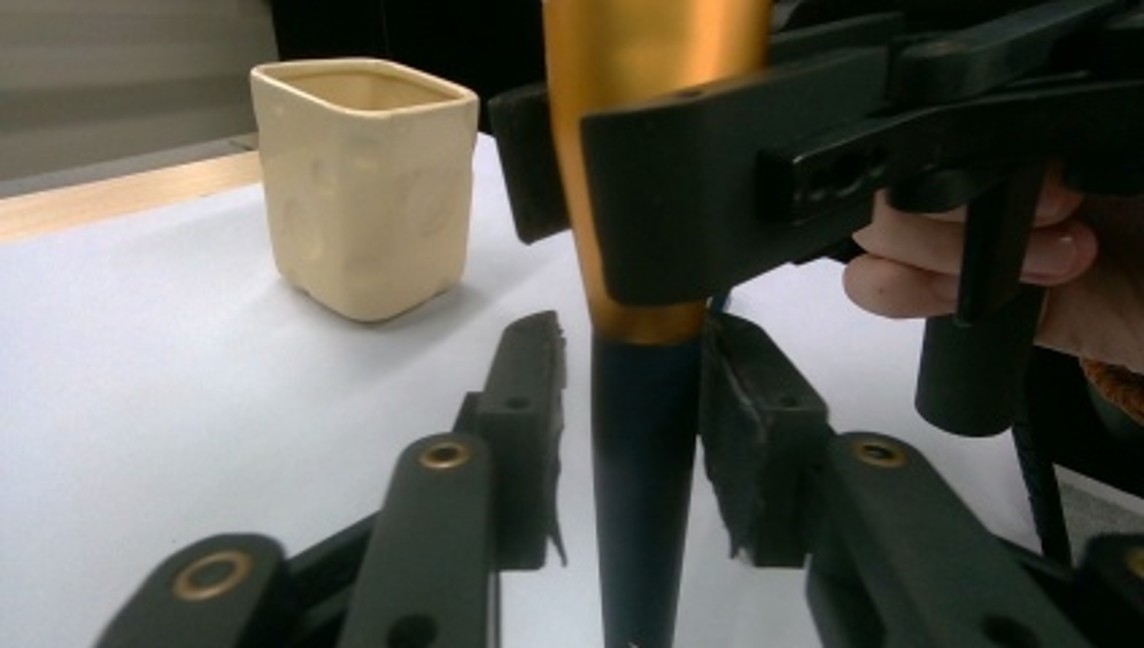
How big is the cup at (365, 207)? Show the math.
True size ≈ 13.6 cm
Opposite edges: (365, 60), (365, 319)
Apparent size = 319 - 60 = 259 px
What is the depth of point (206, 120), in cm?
143.1
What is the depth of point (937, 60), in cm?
7.4
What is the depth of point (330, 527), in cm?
20.1
